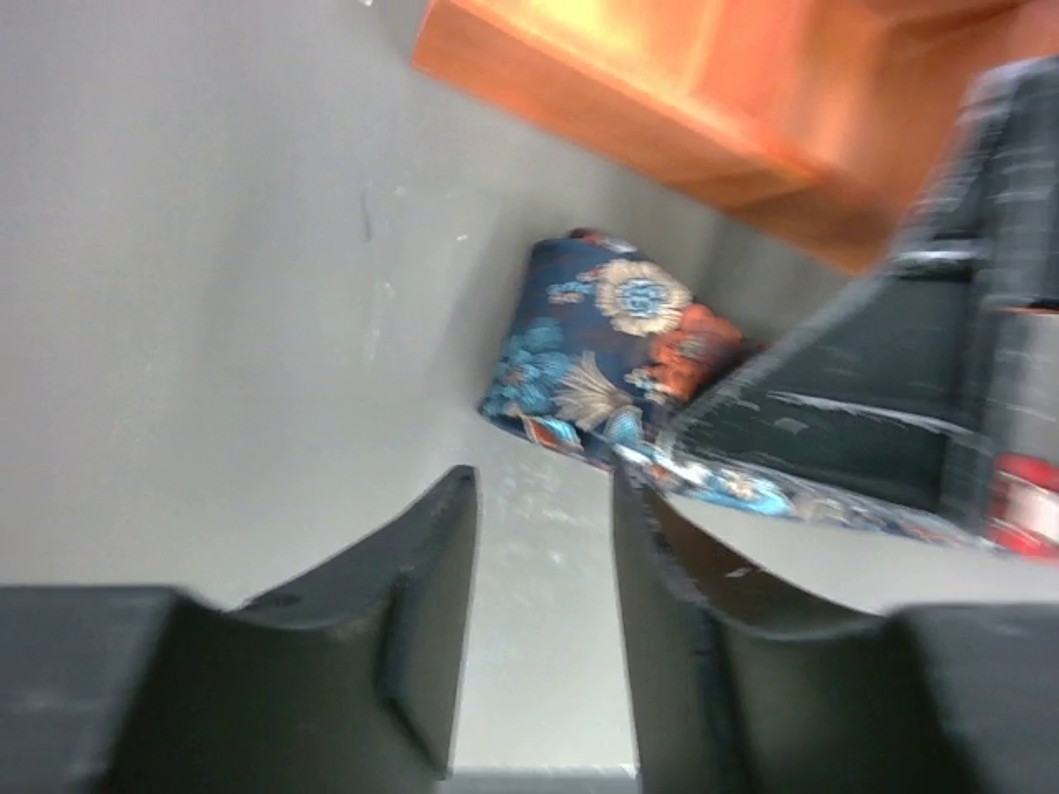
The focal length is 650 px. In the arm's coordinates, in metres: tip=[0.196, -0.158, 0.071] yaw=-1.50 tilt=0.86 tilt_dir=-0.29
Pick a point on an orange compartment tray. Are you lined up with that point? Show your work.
Orange compartment tray: at (796, 114)
Where the gripper would land if lowered vertically: (472, 444)
Offset right in the picture ≈ 0.117 m
Offset up in the picture ≈ 0.113 m
Picture right, in the arm's axes = (cos(yaw), sin(yaw)) = (cos(-1.50), sin(-1.50)) = (0.071, -0.997)
Picture up, in the arm's axes = (-sin(yaw), cos(yaw)) = (0.997, 0.071)
Move = offset right · picture right + offset up · picture up = 0.117 · (0.071, -0.997) + 0.113 · (0.997, 0.071) = (0.121, -0.109) m
New position = tip + move = (0.196, -0.158) + (0.121, -0.109) = (0.317, -0.267) m
Length of the move = √(0.121² + (-0.109)²) = 0.163 m
Lined up (within 0.02 m)? 0.163 ≥ 0.02, so no
